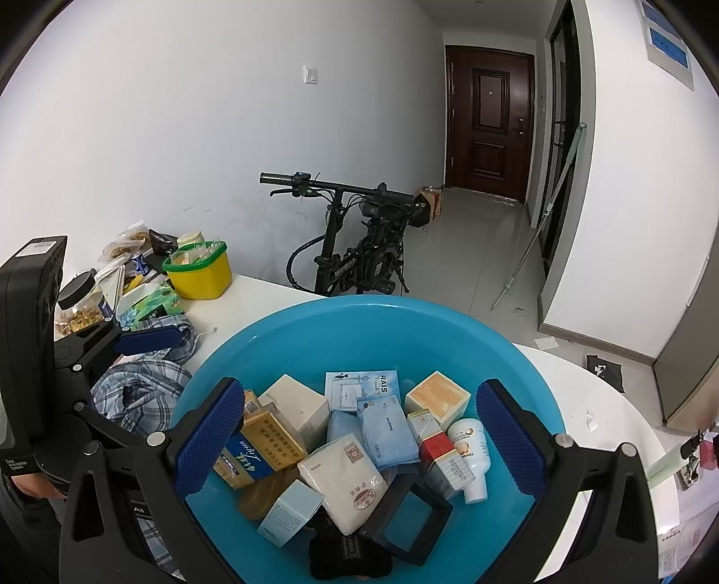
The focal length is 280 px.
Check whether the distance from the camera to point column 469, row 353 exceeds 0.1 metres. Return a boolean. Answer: true
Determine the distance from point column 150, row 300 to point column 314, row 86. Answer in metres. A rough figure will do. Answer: 1.16 metres
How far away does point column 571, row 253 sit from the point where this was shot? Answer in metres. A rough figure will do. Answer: 1.04 metres
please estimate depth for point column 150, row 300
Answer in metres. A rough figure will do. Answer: 0.42 metres
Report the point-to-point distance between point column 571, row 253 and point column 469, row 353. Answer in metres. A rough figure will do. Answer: 1.23 metres
